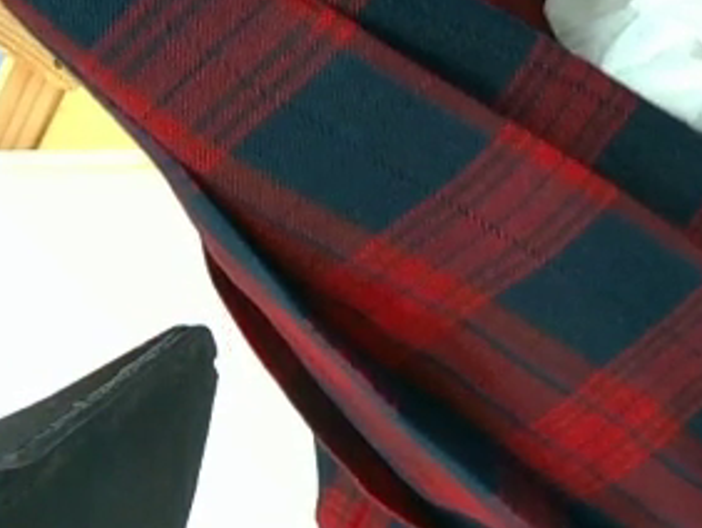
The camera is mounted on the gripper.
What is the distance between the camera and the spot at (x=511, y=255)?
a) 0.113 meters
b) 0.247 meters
b

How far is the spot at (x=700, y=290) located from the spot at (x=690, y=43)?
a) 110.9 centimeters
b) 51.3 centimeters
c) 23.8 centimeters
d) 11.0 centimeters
d

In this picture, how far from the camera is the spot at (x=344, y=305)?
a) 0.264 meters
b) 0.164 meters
a

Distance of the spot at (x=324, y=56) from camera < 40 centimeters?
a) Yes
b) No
a

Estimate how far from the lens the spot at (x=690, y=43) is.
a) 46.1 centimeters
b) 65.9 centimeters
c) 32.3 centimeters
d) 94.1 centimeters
c

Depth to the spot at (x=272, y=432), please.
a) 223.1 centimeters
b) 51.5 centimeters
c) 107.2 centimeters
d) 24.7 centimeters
b

